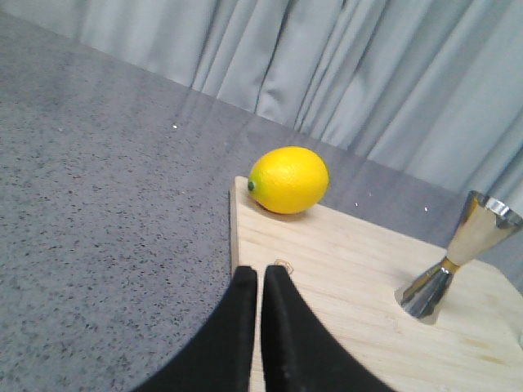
Question: Please provide the x, y, z coordinates, in cm, of the jigger in a frame centered at the closed fingertips of the gripper and aligned with the camera (x right, y down, z forward).
Answer: (17.1, 0.0, 19.2)

Question: pos of the lemon relative to cam, x right, y down, z forward, in cm
Answer: (2.4, 0.4, 36.9)

